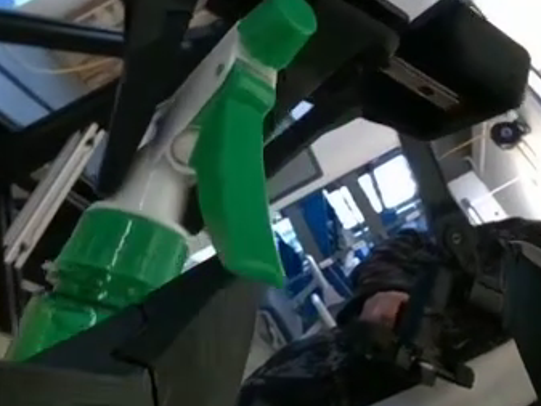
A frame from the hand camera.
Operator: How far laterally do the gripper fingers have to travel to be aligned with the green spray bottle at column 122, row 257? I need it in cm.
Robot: Roughly 6.4 centimeters left.
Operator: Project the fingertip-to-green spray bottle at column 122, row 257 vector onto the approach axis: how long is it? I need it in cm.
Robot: 2.1 centimeters more.
